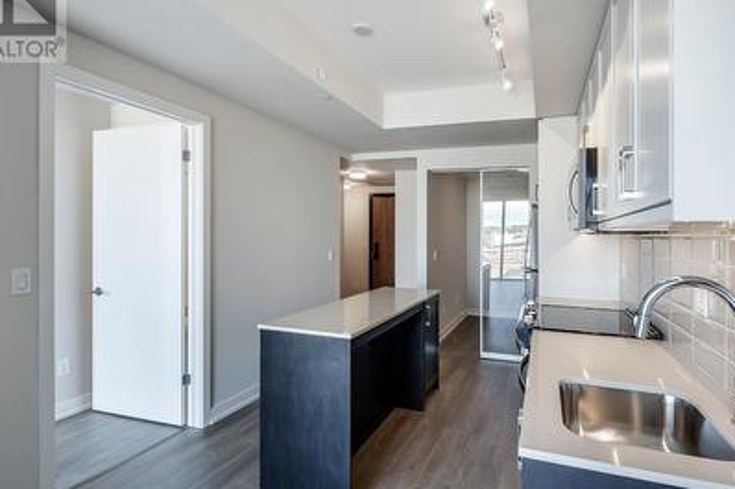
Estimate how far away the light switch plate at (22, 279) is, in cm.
186.8
